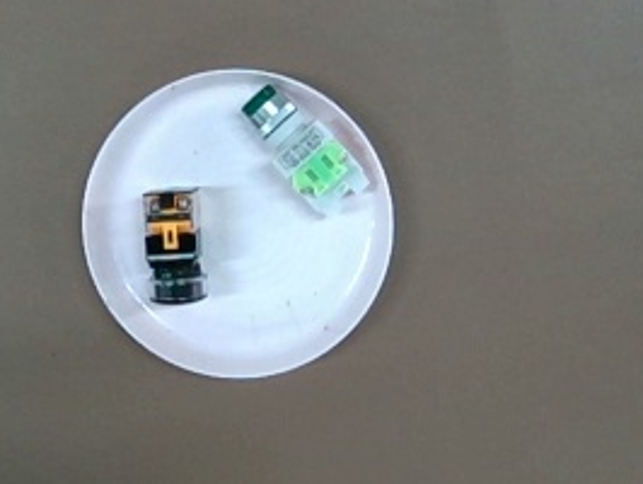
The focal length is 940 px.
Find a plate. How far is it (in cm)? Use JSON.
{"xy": [269, 330], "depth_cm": 57.7}
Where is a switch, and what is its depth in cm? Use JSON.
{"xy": [175, 248], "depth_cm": 54.3}
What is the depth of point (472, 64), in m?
0.56
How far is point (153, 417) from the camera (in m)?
0.59
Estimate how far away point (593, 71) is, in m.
0.56
